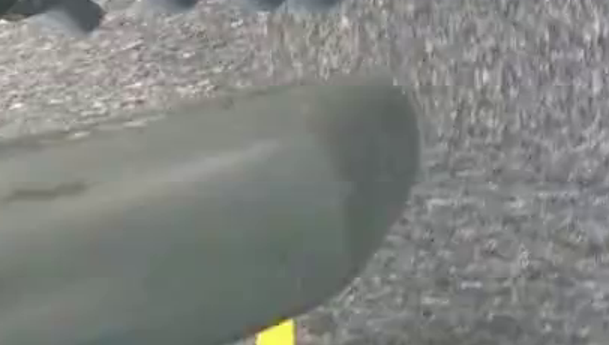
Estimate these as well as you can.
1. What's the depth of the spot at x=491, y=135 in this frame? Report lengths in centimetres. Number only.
44.9
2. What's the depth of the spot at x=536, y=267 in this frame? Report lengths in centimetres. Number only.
44.2
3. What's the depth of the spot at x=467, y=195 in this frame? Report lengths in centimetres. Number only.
45.9
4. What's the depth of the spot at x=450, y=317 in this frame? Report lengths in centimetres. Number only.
46.9
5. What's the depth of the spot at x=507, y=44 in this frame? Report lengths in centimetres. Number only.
44.0
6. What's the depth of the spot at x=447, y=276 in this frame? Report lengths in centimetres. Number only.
46.8
